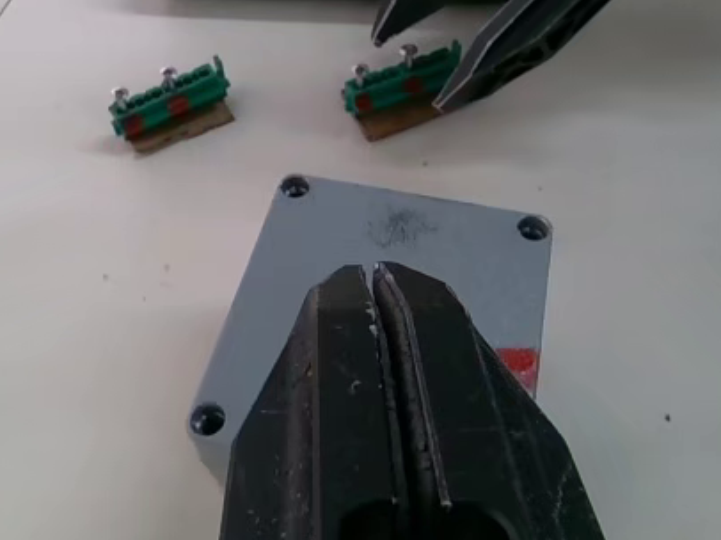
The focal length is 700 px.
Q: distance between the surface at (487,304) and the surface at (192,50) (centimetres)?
Around 20.5 centimeters.

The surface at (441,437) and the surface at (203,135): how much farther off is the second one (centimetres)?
Around 21.4 centimeters.

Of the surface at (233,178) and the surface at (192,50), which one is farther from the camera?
The surface at (192,50).

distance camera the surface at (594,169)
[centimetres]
Around 25.9 centimeters.

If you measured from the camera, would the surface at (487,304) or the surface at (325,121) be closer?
The surface at (487,304).

